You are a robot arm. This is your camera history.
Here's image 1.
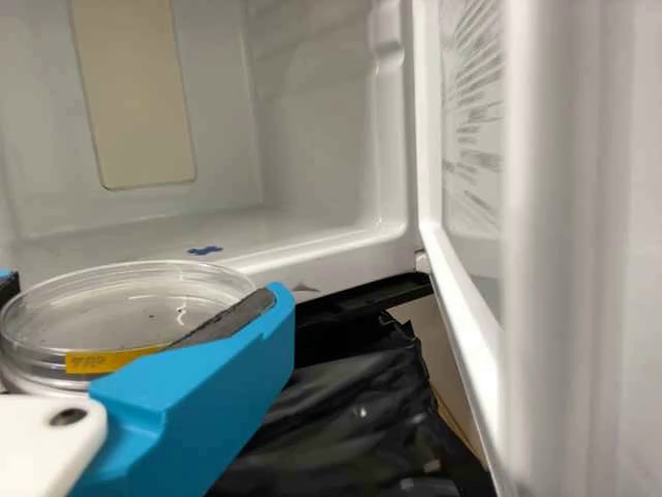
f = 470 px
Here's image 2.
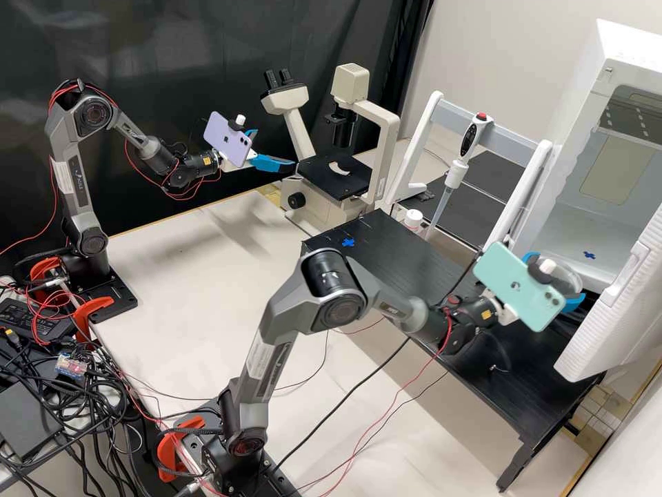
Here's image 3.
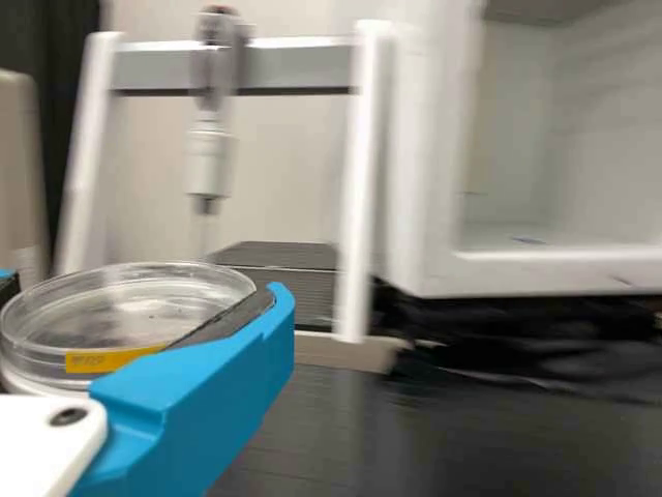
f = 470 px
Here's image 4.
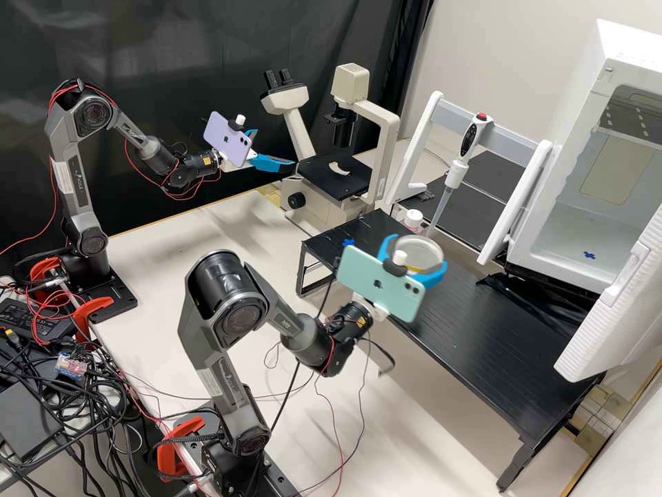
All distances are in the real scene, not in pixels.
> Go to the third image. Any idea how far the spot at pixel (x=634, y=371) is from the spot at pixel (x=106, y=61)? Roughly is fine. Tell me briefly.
About 55 centimeters, straight-line.
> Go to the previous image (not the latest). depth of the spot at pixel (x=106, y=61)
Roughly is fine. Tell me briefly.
Somewhere near 45 centimeters.
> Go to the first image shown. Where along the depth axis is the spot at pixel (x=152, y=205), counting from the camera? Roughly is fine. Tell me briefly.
45 centimeters.
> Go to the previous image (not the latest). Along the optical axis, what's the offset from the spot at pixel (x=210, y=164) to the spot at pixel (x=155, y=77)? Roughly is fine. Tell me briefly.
About 6 centimeters further away.
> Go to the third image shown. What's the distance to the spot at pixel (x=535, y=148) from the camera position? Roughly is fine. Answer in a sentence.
It's roughly 59 centimeters from the lens.
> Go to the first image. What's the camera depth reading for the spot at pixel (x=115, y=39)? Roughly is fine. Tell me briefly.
Maybe 41 centimeters.
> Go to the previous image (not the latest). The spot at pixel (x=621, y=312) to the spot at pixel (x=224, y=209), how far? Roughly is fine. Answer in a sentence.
The distance is about 86 centimeters.
